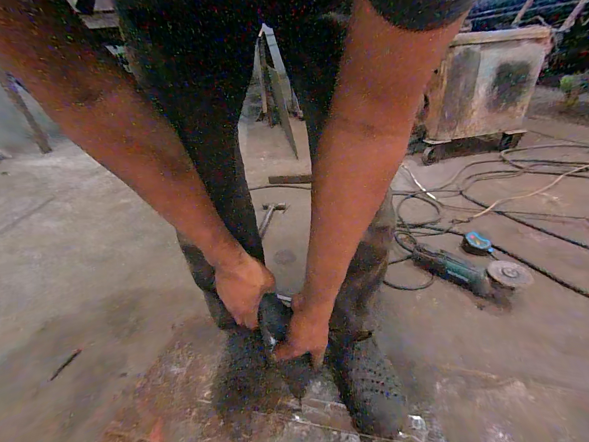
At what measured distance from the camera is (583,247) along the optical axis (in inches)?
36.65

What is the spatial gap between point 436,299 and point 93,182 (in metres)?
1.766

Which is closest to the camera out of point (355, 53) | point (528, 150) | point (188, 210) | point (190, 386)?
point (355, 53)

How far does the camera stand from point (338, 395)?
54.7 centimetres

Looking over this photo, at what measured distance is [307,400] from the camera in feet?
1.806

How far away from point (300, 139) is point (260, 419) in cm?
154.3

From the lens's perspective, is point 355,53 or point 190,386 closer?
point 355,53

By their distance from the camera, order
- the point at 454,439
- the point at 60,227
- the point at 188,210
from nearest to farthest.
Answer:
the point at 188,210 < the point at 454,439 < the point at 60,227

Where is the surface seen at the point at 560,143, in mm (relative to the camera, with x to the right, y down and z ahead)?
(1341, -390, 1348)

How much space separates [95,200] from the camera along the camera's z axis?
4.649 ft

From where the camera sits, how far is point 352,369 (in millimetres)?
565

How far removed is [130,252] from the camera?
1.013 m

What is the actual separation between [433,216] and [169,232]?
1.083 metres

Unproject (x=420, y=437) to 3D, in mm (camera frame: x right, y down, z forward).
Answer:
(233, 398, 492)

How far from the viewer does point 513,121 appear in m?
1.479

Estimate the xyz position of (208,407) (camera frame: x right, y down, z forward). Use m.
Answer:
(-0.182, 0.396, 0.568)

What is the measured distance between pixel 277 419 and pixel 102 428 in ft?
1.234

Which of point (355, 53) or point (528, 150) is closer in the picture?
point (355, 53)

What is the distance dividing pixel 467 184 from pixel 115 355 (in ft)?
4.961

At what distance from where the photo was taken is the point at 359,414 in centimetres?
51.9

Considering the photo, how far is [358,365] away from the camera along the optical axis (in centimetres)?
56.6

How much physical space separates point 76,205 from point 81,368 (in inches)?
38.64

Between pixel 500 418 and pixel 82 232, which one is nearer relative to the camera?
pixel 500 418
